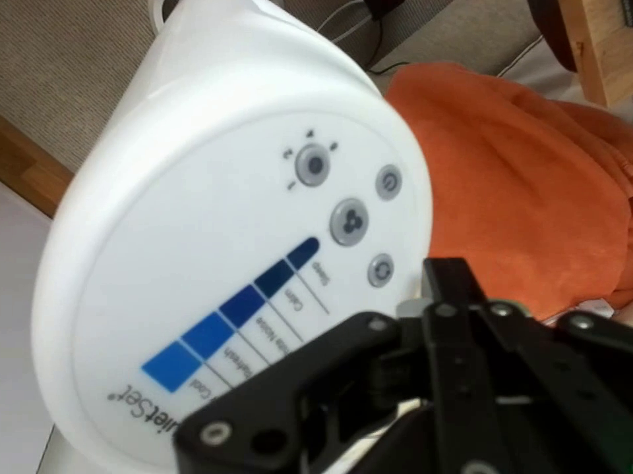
### From the viewpoint of this shot, is the circular-arrow button at 380,271 under 10 centimeters away?
A: No
B: Yes
A

### The fan button at 349,223 — depth?
A: 11 centimeters
B: 16 centimeters
B

### Please estimate how far the power button at 389,182 lies from the circular-arrow button at 380,271.
A: 13 centimeters
B: 3 centimeters
C: 6 centimeters
D: 26 centimeters
B

